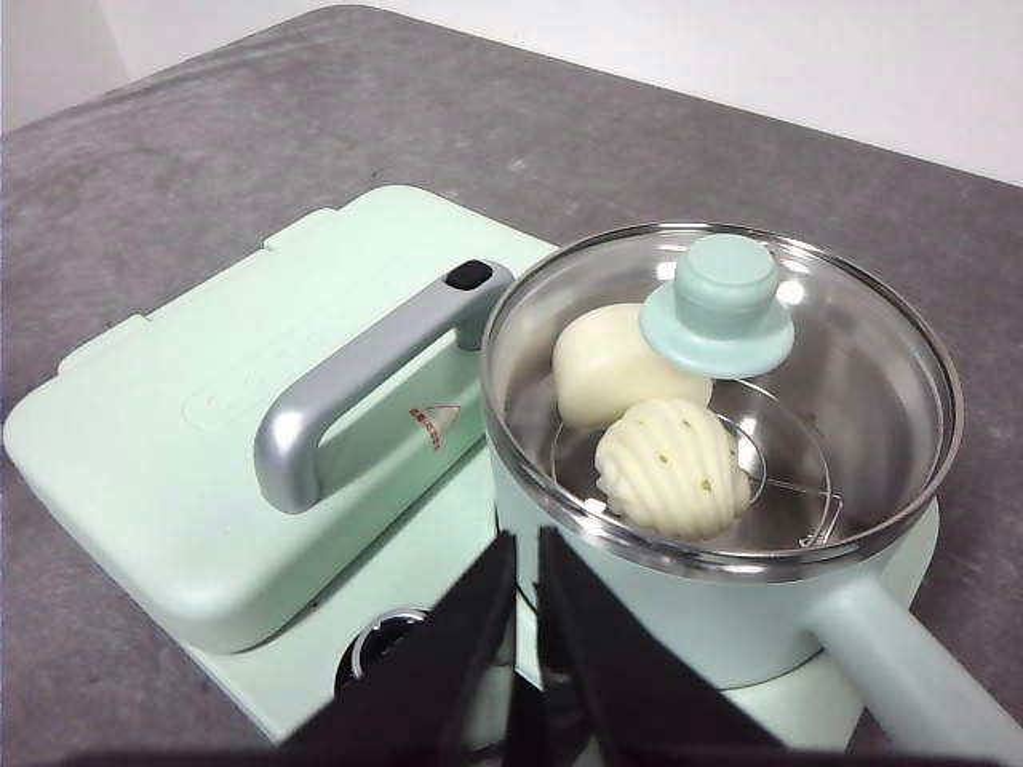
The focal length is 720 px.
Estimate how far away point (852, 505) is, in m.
0.261
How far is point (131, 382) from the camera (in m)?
0.323
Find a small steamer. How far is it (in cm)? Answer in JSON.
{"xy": [721, 464], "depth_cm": 24.8}
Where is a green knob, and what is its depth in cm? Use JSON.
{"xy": [721, 309], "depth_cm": 21.4}
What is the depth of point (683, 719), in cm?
7.0
